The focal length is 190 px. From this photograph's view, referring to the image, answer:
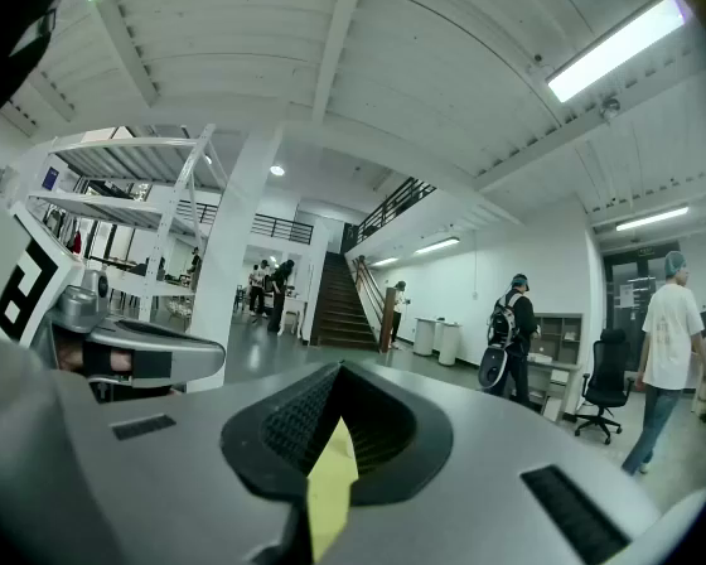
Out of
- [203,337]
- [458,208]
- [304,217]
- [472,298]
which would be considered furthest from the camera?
[304,217]

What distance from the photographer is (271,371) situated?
74.88 inches

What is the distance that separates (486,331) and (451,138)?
9.598 feet

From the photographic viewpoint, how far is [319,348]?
3171 millimetres

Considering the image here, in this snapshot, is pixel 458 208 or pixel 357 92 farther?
pixel 458 208

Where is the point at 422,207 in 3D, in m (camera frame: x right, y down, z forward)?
(1.232, -1.292, 3.085)

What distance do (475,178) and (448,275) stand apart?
2.25m

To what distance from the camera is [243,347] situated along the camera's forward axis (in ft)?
7.87

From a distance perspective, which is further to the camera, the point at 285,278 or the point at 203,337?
the point at 285,278

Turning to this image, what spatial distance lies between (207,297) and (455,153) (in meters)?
2.71

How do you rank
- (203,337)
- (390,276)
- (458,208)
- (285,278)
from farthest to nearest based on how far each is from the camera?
(390,276) → (285,278) → (458,208) → (203,337)

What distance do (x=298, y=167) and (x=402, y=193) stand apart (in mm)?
4237

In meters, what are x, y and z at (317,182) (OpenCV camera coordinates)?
(-1.391, -3.948, 6.831)

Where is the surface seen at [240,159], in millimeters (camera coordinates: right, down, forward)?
(-900, -983, 1205)

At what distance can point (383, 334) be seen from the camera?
11.921 ft

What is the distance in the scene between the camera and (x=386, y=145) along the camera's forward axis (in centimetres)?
164.3

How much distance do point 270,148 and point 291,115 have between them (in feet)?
1.44

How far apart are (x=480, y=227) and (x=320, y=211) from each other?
5924 mm

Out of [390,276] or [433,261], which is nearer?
[433,261]

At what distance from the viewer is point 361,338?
388.7 centimetres

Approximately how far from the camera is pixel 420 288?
4659 mm

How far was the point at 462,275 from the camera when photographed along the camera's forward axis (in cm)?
352.3

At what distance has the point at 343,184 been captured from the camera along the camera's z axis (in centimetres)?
706.3
